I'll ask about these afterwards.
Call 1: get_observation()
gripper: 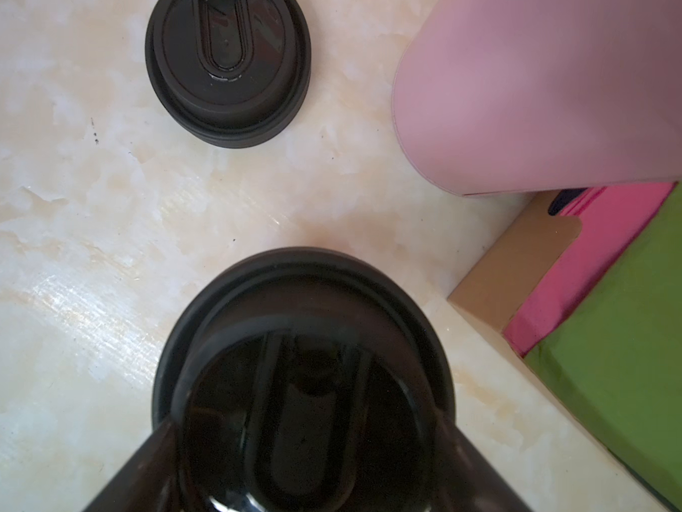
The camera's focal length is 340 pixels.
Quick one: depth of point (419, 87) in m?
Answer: 0.165
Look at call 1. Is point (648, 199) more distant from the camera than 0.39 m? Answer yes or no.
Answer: no
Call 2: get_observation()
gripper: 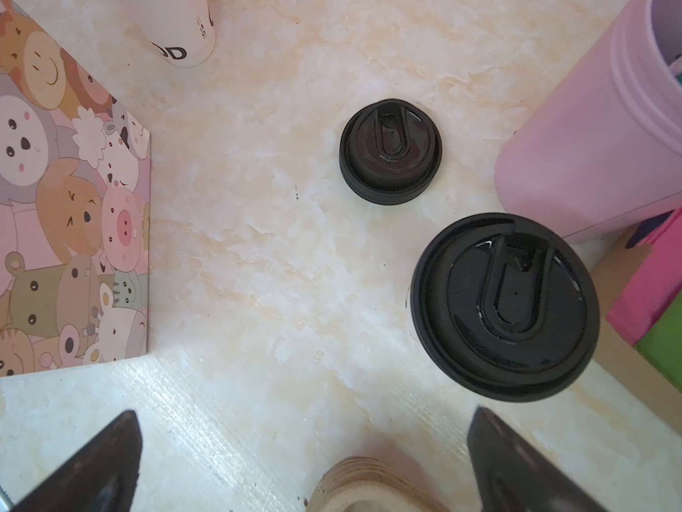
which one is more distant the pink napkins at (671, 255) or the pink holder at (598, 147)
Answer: pink napkins
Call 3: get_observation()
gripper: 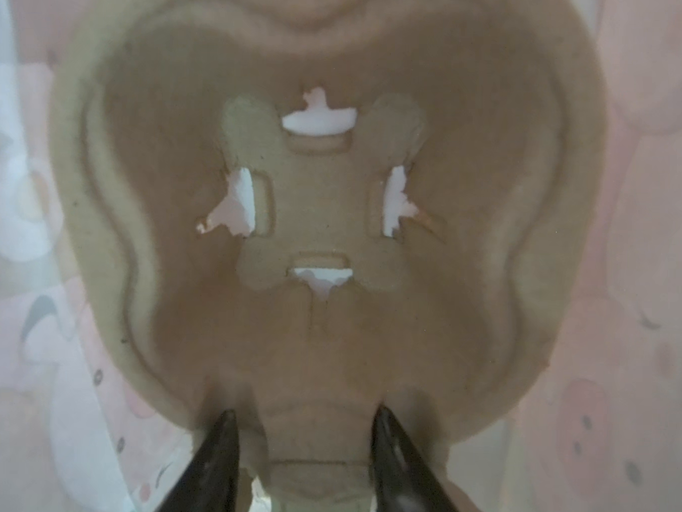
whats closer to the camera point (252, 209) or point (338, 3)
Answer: point (338, 3)
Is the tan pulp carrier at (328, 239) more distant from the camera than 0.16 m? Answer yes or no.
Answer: no
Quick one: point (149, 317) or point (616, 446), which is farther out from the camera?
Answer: point (616, 446)
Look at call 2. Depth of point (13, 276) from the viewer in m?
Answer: 0.161
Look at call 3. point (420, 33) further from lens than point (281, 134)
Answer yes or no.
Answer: no
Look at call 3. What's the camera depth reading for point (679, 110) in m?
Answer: 0.097
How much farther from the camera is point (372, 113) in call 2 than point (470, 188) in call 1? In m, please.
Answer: 0.110
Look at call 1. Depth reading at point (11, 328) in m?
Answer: 0.184
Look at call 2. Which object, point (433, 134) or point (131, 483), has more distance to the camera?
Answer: point (433, 134)
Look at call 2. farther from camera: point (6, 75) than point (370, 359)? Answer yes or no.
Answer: no
